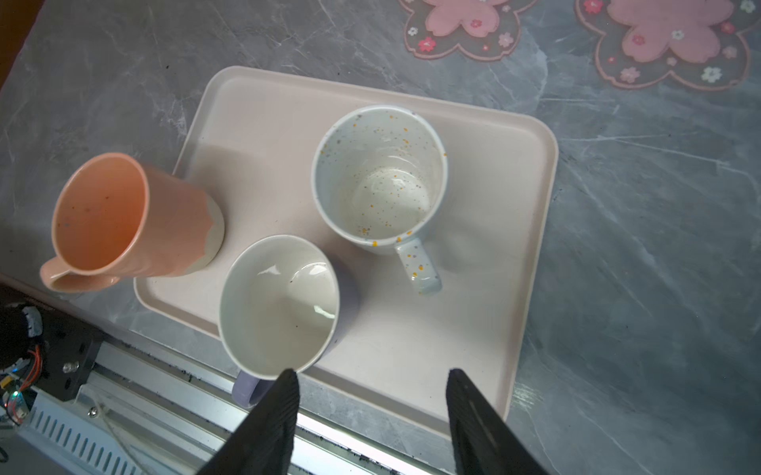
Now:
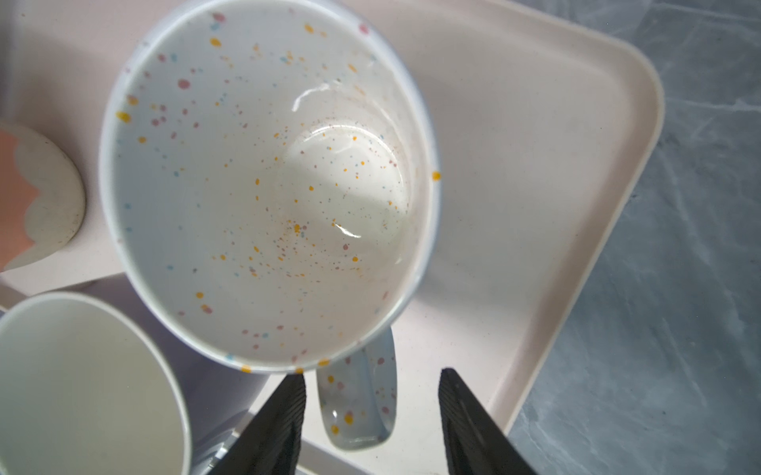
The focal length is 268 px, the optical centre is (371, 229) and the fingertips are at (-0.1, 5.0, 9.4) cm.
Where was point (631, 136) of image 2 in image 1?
[547, 159]
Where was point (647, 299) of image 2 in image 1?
[588, 248]
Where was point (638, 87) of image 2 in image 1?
[543, 136]
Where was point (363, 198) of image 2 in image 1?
[403, 207]
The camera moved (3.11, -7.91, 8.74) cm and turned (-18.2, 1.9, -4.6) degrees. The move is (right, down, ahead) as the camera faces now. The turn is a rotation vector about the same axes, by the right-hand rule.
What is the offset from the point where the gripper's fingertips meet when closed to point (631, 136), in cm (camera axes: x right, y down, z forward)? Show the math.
In image 1: (547, 159)
Lens distortion: small
With the camera's turn undone = (547, 159) rotated by (18.2, -1.9, 4.6) degrees = (567, 76)
Shift in x = 567 − 631 = -64 px
Pixels from centre = 567 − 371 = 196 px
Depth = (focal length × move right − pixels from centre × move ahead) / shift = (268 × 3.11 − 196 × 8.74) / (-64) = (833.48 − 1713.04) / (-64) = -879.56 / (-64) = 13.7 cm
Right of the camera ≈ 13.4 cm
Down from the camera ≈ -4.5 cm
Offset = (right, down, depth) − fingertips = (13.4, -4.5, 13.7) − (-0.1, 5.0, 9.4) = (13.5, -9.5, 4.3) cm
Between the fingers? no
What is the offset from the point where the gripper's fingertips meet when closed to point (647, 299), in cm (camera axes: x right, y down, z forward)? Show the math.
In image 1: (588, 248)
Lens distortion: small
With the camera's turn undone = (588, 248) rotated by (18.2, -1.9, 4.6) degrees = (579, 179)
Shift in y = 179 − 299 = -120 px
Pixels from centre = 179 − 229 = -50 px
Depth = (focal length × move down − pixels from centre × move ahead) / shift = (268 × (-7.91) − (-50) × 8.74) / (-120) = (-2119.88 − (-437)) / (-120) = -1682.88 / (-120) = 14.0 cm
Right of the camera ≈ 14.5 cm
Down from the camera ≈ 3.4 cm
Offset = (right, down, depth) − fingertips = (14.5, 3.4, 14.0) − (-0.1, 5.0, 9.4) = (14.6, -1.6, 4.6) cm
Between the fingers? no
